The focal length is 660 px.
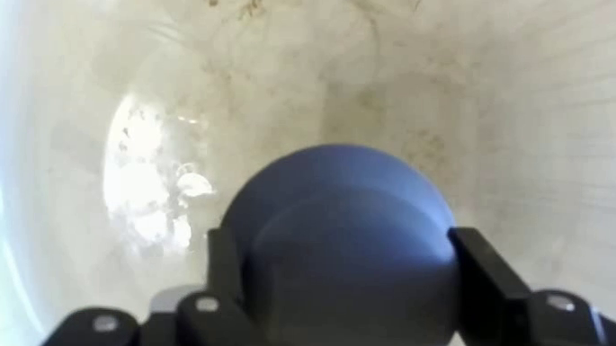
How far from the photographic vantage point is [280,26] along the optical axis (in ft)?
0.862

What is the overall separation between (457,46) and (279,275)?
15.2 centimetres

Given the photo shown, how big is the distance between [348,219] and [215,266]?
3.3cm

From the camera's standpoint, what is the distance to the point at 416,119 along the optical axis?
27.4 cm

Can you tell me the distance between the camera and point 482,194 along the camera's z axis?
28.2cm

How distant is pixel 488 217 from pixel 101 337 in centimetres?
20.8

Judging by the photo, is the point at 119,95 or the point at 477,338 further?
the point at 119,95

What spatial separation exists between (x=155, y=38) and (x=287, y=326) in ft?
0.491

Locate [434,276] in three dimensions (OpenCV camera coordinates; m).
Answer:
(0.029, 0.024, 0.155)

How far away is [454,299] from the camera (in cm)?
15.8

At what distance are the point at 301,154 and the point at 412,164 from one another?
11.5 centimetres

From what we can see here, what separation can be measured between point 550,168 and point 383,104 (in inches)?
2.82

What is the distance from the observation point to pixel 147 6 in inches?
10.07

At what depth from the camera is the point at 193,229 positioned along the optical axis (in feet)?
0.909

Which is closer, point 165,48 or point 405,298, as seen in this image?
point 405,298

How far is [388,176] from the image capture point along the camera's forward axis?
0.540 ft

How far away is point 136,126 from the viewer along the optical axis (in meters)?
0.266

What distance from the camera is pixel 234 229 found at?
16.3 centimetres

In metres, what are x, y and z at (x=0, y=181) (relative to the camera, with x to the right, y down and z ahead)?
(-0.120, 0.003, 0.246)

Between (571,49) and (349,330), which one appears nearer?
(349,330)

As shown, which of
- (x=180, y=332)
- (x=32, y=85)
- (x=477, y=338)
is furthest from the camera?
(x=32, y=85)

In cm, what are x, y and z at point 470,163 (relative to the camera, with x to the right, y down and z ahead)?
(6.5, -0.4, 27.9)

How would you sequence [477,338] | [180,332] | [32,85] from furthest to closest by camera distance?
[32,85], [477,338], [180,332]
